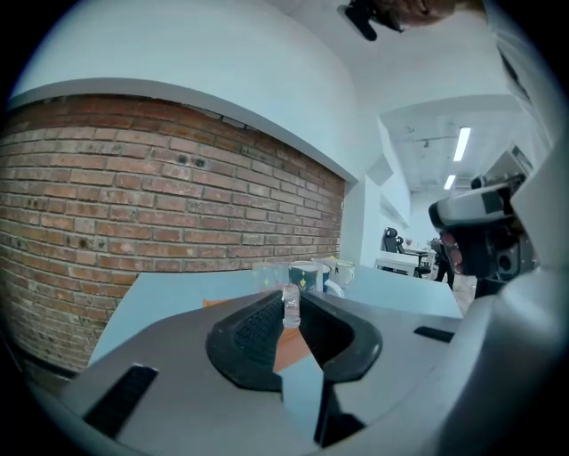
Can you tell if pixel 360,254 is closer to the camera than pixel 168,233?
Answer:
no
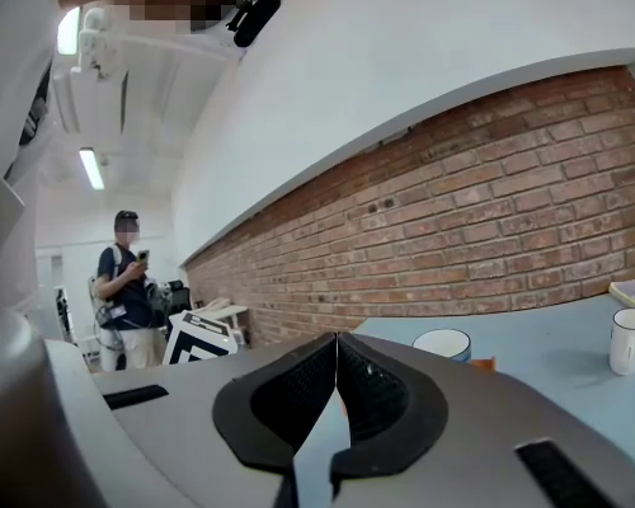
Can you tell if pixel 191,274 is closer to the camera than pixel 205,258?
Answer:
no
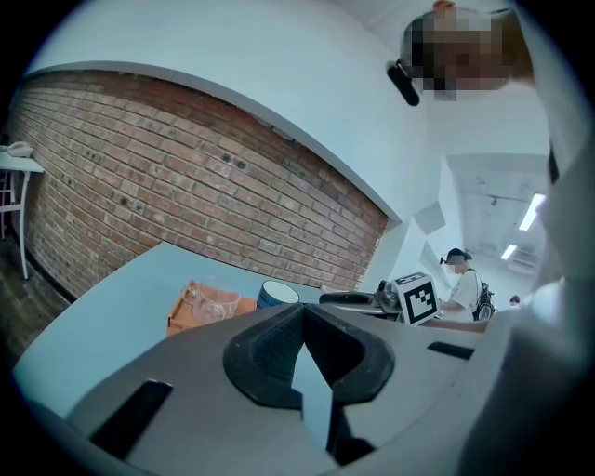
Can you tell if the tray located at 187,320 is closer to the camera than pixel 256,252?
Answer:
yes
